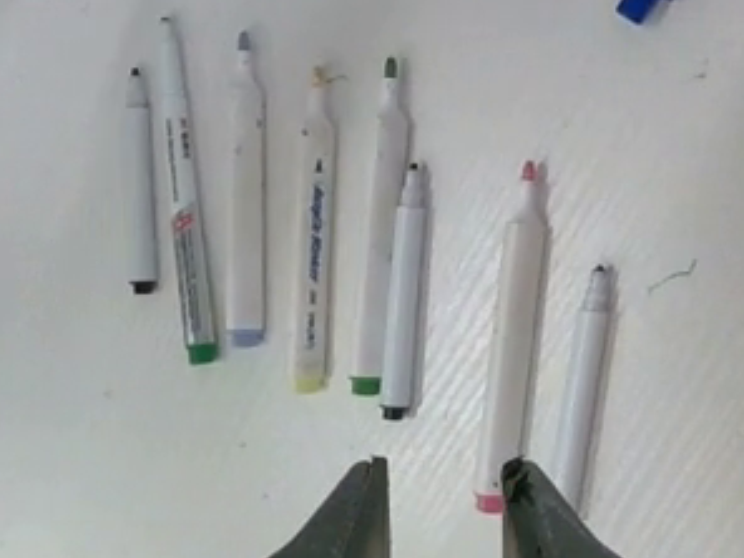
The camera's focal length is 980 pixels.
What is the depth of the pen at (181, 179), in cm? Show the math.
True span ≈ 13.0 cm
Opposite edges: (164, 18), (202, 363)
Span in pixels = √((202 − 164)² + (363 − 18)²) = 347 px
Distance from the camera = focal length × true span ÷ span in pixels = 980 × 13.0 ÷ 347 = 36.7 cm
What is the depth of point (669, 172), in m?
0.290
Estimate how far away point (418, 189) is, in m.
0.323
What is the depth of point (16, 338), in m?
0.416
